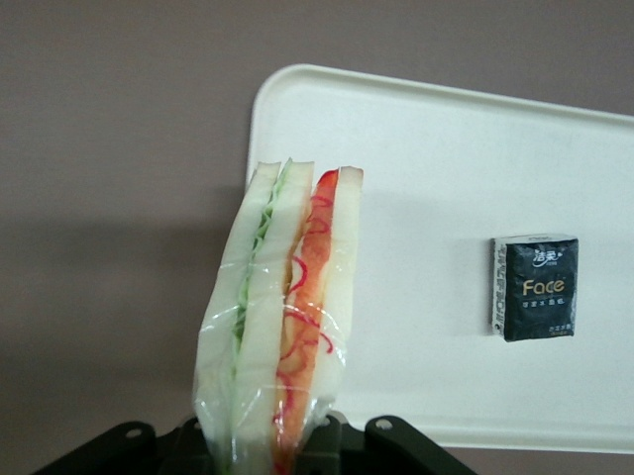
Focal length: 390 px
<question>the depth at the sandwich at pixel (x=282, y=327) (mm)?</question>
<answer>It's roughly 115 mm from the lens.</answer>
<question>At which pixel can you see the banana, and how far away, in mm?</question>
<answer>I don't see the banana anywhere in the frame.</answer>
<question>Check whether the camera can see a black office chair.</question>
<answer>No</answer>
